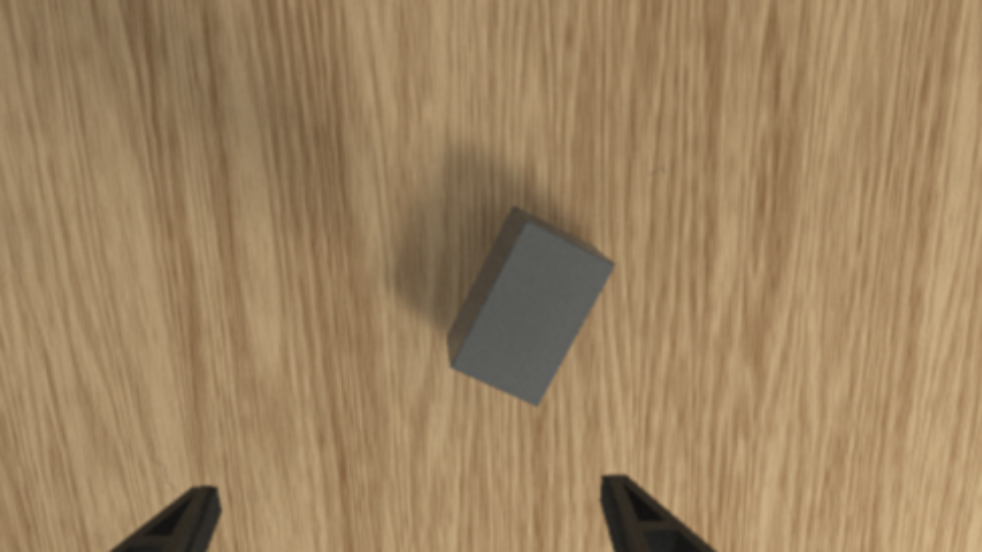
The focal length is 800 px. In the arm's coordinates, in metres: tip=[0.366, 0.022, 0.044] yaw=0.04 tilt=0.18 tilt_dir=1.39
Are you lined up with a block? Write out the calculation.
Block: pixel (526, 306)
Spot straight below the gripper: (412, 372)
Gap right in the image ≈ 0.031 m
Gap up in the image ≈ 0.028 m
Image right, in the arm's axes = (cos(yaw), sin(yaw)) = (cos(0.04), sin(0.04)) = (0.999, 0.040)
Image up, in the arm's axes = (-sin(yaw), cos(yaw)) = (-0.040, 0.999)
Move = gap right * image right + gap up * image up = 0.031 * (0.999, 0.040) + 0.028 * (-0.040, 0.999) = (0.030, 0.029) m
Target = tip + move = (0.366, 0.022) + (0.030, 0.029) = (0.396, 0.051) m
Distance to move = sqrt(0.030^2 + 0.029^2) = 0.042 m
Lined up (within 0.02 m)? 0.042 >= 0.02, so no
